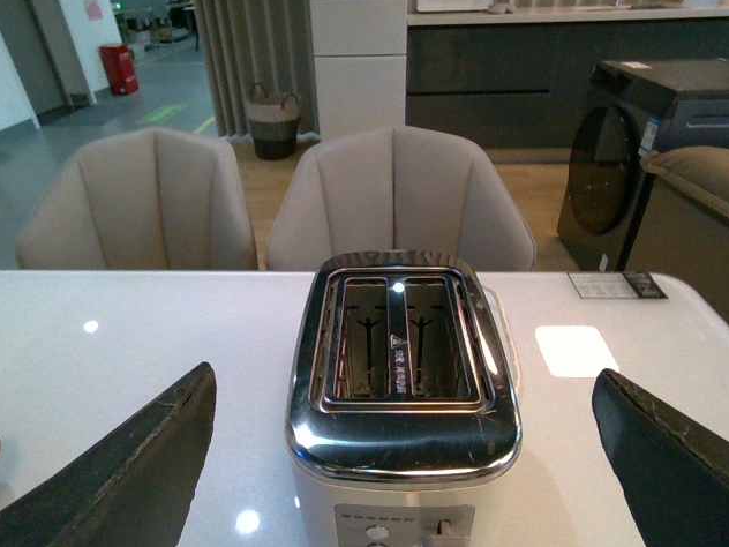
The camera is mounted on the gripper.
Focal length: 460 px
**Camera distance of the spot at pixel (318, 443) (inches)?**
About 10.4 in.

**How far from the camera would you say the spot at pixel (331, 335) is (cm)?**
Its depth is about 34.7 cm.

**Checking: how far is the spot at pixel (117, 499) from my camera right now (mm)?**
Roughly 66 mm.

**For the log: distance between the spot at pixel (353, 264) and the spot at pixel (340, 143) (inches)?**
Best guess: 19.8 in.

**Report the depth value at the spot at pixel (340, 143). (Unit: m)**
Roughly 0.868 m from the viewpoint.

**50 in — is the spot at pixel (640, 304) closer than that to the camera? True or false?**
true

